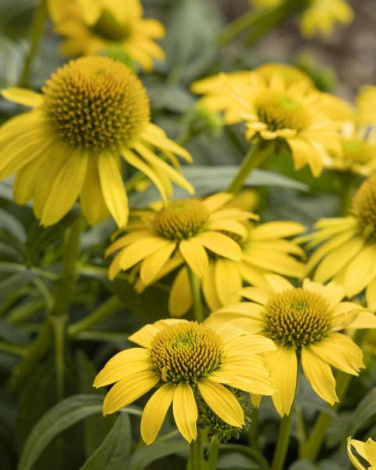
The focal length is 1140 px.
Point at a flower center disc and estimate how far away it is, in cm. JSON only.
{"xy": [96, 104], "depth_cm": 44.6}
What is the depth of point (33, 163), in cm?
44.7
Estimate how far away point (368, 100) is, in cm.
58.6
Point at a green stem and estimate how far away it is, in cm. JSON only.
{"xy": [64, 300], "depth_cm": 48.6}
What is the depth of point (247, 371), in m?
0.374
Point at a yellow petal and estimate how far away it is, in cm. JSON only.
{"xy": [65, 189], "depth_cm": 43.6}
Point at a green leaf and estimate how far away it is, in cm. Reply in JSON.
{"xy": [218, 182], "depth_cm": 49.6}
